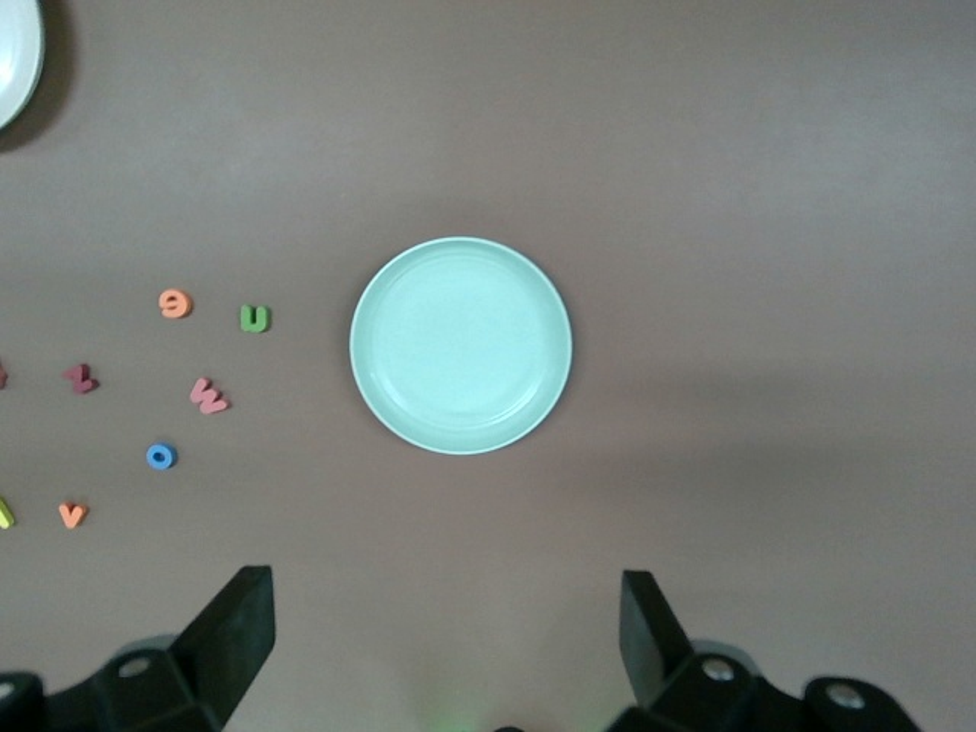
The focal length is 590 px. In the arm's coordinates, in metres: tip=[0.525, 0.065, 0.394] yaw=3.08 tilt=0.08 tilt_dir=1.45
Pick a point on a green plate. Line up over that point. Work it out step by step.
Green plate: pixel (459, 345)
Where the gripper would land: (477, 350)
Gap right in the image ≈ -0.016 m
Gap up in the image ≈ 0.005 m
Image right, in the arm's axes = (cos(yaw), sin(yaw)) = (cos(3.08), sin(3.08)) = (-0.998, 0.062)
Image up, in the arm's axes = (-sin(yaw), cos(yaw)) = (-0.062, -0.998)
Move = gap right * image right + gap up * image up = -0.016 * (-0.998, 0.062) + 0.005 * (-0.062, -0.998) = (0.016, -0.006) m
Target = tip + move = (0.525, 0.065) + (0.016, -0.006) = (0.541, 0.059) m
Distance to move = sqrt(0.016^2 + (-0.006)^2) = 0.017 m
Lined up already (within 0.02 m)? 0.017 < 0.02, so yes
